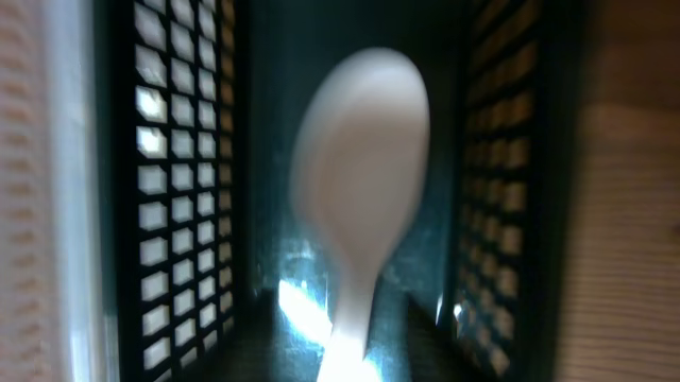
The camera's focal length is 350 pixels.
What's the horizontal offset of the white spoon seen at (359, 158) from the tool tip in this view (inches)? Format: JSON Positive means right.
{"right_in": 0.4}
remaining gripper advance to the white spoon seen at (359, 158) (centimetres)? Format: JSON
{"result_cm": 7.9}
